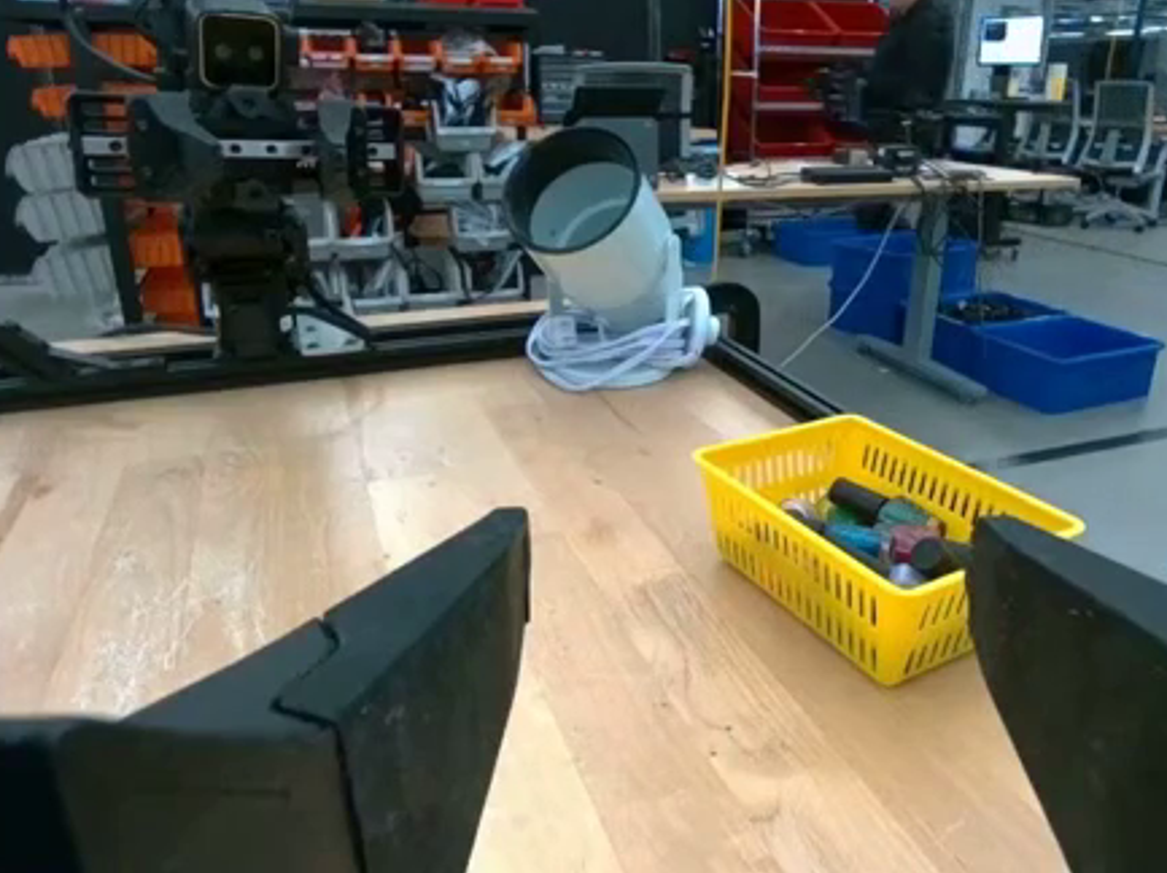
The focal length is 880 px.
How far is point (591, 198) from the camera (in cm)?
68.6
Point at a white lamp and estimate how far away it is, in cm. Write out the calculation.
Position in the image: (626, 327)
Edges: (529, 148), (646, 382)
Apparent span = √((646 − 529)² + (382 − 148)²) = 262 px
Actual span ≈ 20.0 cm
Distance from the camera = focal length × actual span ÷ apparent span = 880 × 20.0 ÷ 262 = 67.2 cm
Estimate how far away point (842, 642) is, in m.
0.374
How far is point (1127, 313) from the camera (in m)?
3.889
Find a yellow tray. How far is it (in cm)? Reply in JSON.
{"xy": [896, 629], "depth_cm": 34.3}
